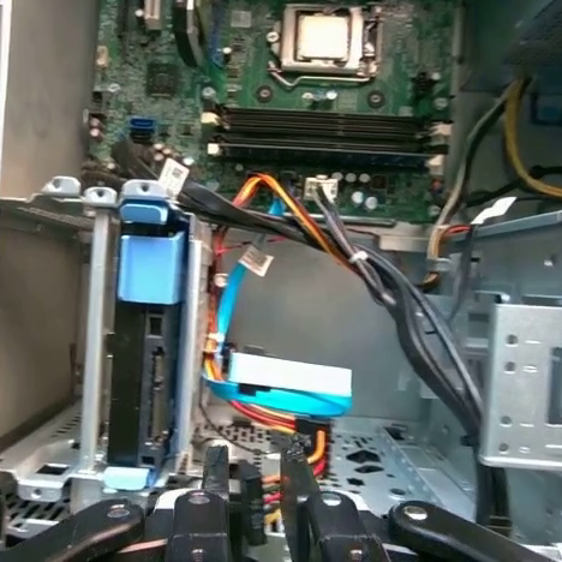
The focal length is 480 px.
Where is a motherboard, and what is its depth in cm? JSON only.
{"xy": [303, 84], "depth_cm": 32.2}
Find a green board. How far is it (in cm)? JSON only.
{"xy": [239, 15], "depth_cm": 32.5}
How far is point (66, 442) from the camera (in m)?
0.23
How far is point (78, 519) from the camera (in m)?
0.10
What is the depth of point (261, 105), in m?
0.32
